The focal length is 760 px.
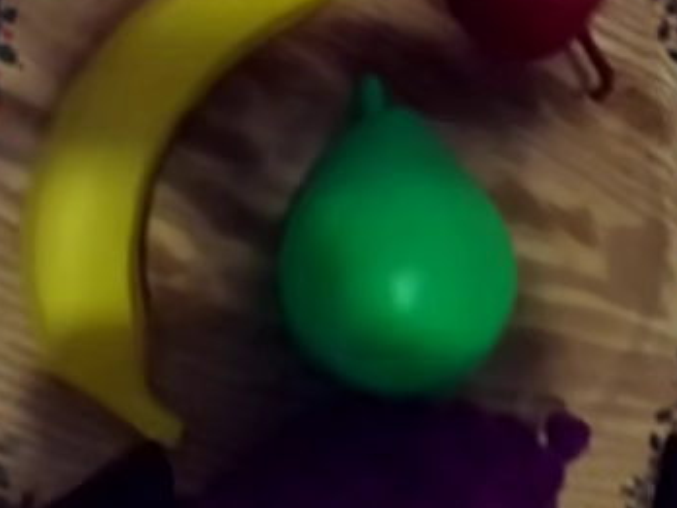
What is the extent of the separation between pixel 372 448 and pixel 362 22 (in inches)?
5.00

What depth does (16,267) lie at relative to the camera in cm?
20.4

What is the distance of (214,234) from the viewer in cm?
22.1

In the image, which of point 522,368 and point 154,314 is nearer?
point 154,314

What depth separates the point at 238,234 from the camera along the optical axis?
8.75 inches

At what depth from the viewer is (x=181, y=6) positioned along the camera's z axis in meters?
0.188

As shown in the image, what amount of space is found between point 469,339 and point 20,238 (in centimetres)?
12.8

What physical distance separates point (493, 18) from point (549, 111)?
4.5cm

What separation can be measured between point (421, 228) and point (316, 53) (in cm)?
7.4

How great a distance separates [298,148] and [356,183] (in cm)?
4.2

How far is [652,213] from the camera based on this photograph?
24.9cm

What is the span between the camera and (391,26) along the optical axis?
0.229 m

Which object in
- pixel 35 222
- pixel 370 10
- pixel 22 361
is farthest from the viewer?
pixel 370 10

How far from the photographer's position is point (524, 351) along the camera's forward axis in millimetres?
244

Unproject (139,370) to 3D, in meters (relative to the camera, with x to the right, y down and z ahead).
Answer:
(-0.055, 0.031, 0.201)

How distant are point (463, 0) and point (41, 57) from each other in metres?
0.126

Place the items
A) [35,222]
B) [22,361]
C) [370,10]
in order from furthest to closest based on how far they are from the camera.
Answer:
[370,10] → [22,361] → [35,222]

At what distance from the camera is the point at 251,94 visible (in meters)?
0.221

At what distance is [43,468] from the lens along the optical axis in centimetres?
20.7

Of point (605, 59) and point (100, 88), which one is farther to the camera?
point (605, 59)

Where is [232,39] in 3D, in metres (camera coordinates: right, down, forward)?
(-0.029, -0.056, 0.193)

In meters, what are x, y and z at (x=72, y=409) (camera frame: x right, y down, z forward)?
(-0.079, 0.044, 0.209)

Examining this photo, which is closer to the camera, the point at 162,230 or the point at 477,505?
the point at 477,505
